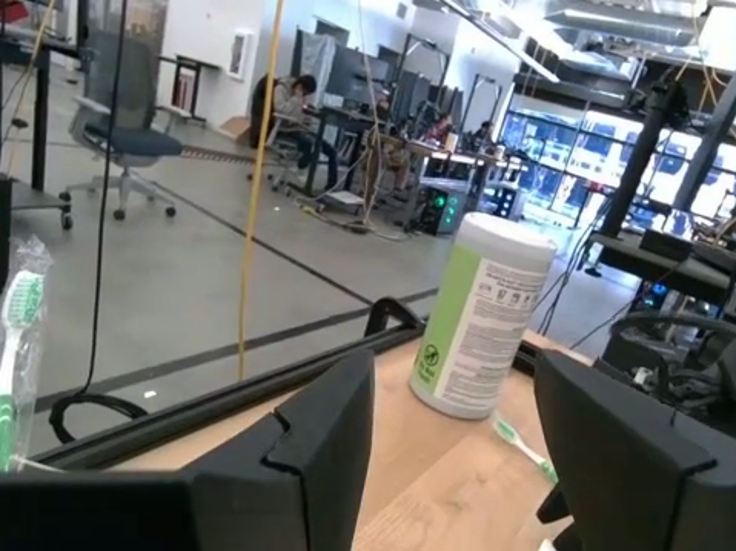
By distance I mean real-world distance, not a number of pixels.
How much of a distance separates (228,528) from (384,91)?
16.391 feet

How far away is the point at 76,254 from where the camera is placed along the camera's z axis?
2.608m

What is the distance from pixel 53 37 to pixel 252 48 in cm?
338.8

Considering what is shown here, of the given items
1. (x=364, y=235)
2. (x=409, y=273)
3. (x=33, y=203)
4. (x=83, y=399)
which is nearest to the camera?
(x=83, y=399)

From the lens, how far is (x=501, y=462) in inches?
19.17

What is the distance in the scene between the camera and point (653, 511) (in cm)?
6.0

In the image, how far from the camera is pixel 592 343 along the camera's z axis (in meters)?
3.134

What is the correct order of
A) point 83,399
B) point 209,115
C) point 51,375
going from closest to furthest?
1. point 83,399
2. point 51,375
3. point 209,115

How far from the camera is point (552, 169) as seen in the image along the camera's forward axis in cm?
470.1

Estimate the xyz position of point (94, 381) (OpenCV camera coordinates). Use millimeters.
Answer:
(-924, 360, 1752)

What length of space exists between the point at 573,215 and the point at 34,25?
4.114 meters

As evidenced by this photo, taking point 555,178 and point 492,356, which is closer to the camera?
point 492,356

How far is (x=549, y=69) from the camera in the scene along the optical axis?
5.100 meters

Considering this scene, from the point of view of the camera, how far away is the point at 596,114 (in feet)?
15.195

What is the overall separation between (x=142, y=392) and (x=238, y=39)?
4.912m

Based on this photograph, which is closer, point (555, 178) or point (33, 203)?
point (33, 203)

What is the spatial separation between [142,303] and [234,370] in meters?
0.637

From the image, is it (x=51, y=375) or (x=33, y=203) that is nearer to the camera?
(x=51, y=375)

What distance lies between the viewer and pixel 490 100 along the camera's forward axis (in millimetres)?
5211

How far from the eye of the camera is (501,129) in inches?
201.80

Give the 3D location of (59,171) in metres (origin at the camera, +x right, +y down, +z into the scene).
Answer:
(-2.029, -0.690, 3.431)

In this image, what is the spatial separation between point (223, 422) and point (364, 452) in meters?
0.387

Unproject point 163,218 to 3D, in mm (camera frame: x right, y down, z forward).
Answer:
(-1359, -381, 3439)
